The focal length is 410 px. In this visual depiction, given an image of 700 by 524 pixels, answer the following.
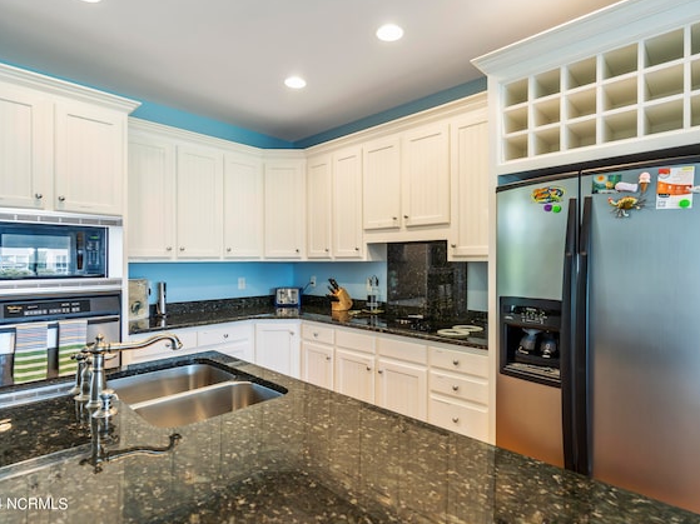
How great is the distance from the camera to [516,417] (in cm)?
195

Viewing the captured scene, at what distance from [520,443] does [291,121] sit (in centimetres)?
325

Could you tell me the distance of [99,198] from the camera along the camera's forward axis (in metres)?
2.62

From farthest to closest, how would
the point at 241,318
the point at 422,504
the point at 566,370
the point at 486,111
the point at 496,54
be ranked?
1. the point at 241,318
2. the point at 486,111
3. the point at 496,54
4. the point at 566,370
5. the point at 422,504

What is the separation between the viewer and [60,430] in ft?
3.40

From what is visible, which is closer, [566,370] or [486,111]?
[566,370]

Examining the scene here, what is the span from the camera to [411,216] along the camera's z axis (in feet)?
9.92

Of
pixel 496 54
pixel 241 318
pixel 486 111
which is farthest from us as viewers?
pixel 241 318

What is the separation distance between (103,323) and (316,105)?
231cm

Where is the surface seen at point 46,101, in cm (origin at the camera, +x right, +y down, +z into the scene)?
(-179, -95, 243)

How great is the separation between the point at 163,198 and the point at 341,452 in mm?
2895

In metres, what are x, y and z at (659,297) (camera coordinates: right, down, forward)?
(1.18, 0.13, 1.52)

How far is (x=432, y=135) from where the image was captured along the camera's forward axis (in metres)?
2.89

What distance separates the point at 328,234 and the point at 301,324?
84 cm

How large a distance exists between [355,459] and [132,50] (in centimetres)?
279

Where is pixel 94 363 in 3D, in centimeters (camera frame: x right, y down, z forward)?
(-71, 28, 115)

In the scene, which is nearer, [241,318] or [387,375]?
[387,375]

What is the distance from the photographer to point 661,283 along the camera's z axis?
152cm

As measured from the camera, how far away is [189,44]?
97.5 inches

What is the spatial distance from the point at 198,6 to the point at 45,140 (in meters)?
1.22

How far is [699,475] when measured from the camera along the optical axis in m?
1.44

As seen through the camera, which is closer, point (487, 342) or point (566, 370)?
point (566, 370)

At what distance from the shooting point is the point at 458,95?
307 centimetres
